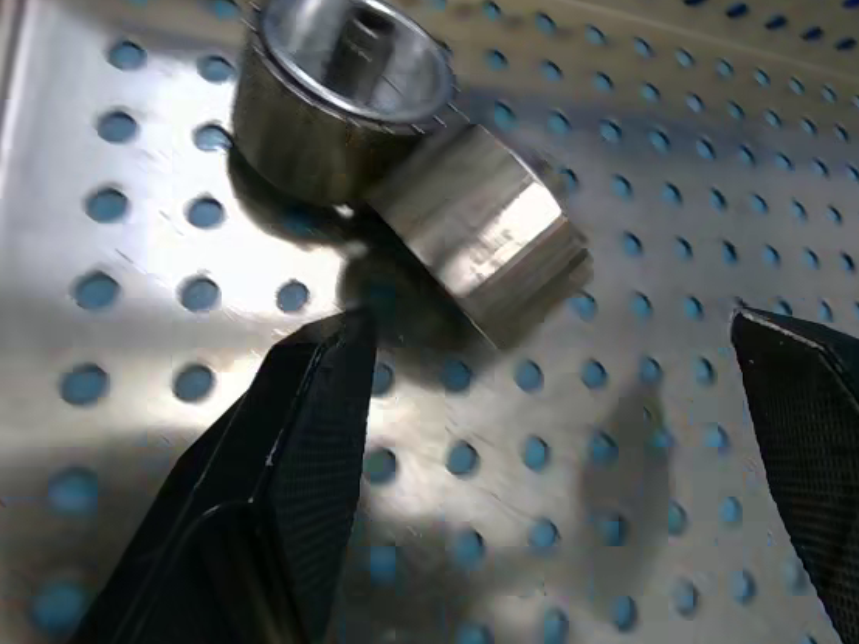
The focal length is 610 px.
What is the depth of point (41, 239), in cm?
9.6
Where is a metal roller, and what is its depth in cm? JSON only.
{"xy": [351, 103], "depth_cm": 9.5}
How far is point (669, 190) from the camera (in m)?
0.154
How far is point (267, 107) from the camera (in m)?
0.095
